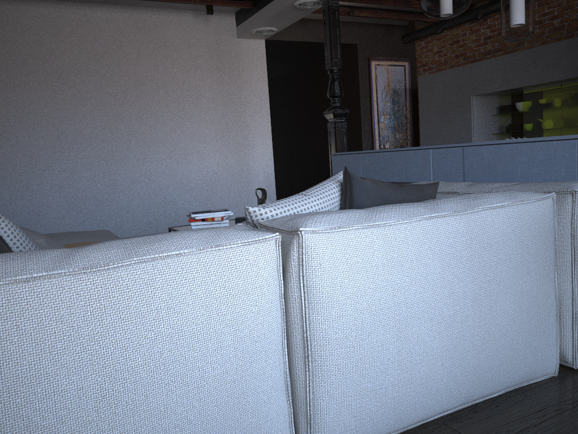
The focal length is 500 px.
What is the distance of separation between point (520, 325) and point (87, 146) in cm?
535

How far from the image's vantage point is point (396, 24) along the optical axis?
7.67 meters

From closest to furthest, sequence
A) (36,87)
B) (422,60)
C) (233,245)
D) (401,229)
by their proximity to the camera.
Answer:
(233,245)
(401,229)
(36,87)
(422,60)

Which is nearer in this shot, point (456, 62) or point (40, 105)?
point (40, 105)

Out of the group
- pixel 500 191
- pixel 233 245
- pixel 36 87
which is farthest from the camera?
pixel 36 87

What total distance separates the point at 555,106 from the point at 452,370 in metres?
5.06

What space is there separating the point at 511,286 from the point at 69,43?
18.4 feet

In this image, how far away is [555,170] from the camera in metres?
2.81

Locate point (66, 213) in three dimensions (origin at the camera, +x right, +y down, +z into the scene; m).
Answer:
(-2.56, -0.07, 5.77)

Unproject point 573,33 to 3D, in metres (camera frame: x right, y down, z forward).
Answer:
(3.22, -2.11, 5.65)

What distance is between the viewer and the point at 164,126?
6202mm

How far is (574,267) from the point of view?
1.77 metres

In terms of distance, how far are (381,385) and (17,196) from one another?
5334 millimetres

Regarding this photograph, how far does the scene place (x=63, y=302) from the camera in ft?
3.32

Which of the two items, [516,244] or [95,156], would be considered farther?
[95,156]

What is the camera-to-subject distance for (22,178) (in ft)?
18.2

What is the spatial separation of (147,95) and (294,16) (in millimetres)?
1997

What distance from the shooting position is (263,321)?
1.21 meters

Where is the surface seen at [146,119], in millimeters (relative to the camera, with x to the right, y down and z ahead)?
(-1736, -1226, 6097)

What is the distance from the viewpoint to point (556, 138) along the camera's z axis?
2777 mm

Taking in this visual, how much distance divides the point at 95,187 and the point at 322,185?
15.7 ft

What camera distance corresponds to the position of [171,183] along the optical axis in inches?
248
